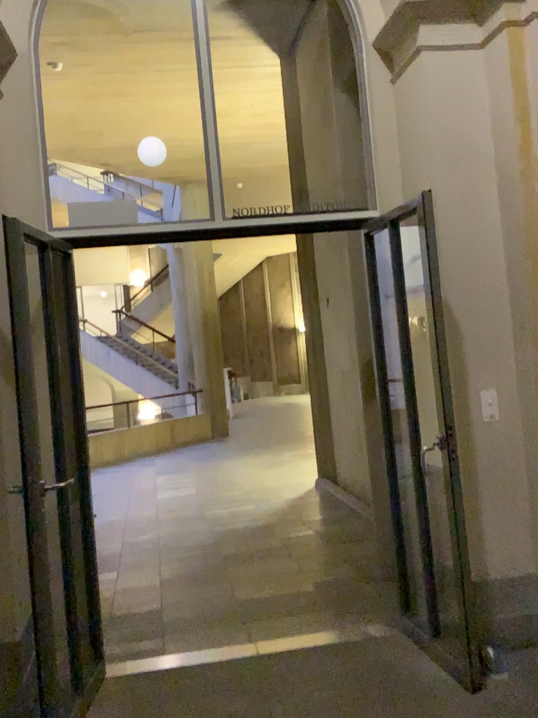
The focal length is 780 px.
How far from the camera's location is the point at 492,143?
12.0ft

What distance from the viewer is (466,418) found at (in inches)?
141

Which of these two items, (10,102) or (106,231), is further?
(106,231)

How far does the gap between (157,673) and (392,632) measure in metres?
1.17

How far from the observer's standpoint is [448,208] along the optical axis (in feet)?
12.4

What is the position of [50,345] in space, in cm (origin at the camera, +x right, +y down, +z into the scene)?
(-99, -6, 354)

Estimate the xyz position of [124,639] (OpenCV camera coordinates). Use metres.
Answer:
(-0.76, 1.46, 4.21)

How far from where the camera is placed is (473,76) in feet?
12.1

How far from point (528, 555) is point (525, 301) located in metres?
1.18

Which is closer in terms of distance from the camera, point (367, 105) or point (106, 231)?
point (106, 231)

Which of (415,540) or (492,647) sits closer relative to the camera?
(492,647)

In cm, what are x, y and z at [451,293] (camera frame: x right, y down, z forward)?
(88, -32, 379)

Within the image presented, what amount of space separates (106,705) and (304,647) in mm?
979

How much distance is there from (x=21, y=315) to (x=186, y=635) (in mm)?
1901

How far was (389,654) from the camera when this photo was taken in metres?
3.77

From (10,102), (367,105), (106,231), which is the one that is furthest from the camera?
(367,105)

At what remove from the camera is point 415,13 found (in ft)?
12.6

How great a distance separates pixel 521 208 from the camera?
11.8 ft

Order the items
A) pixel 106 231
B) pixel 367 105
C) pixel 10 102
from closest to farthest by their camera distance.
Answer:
pixel 10 102 → pixel 106 231 → pixel 367 105

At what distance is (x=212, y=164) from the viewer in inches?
158

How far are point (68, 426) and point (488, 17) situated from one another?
106 inches

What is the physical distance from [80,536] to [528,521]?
6.83 ft

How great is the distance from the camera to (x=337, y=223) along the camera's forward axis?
393 centimetres
